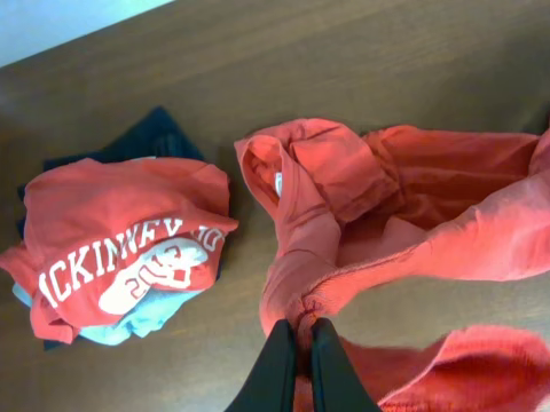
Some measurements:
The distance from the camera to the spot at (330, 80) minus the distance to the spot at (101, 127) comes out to -10.1 cm.
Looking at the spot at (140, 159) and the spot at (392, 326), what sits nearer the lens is the spot at (392, 326).
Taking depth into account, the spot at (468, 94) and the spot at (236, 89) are 32.3 cm apart.
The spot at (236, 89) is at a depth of 56.1 cm.
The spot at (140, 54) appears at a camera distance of 62.6 cm.
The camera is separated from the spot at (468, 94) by 45.9 cm.
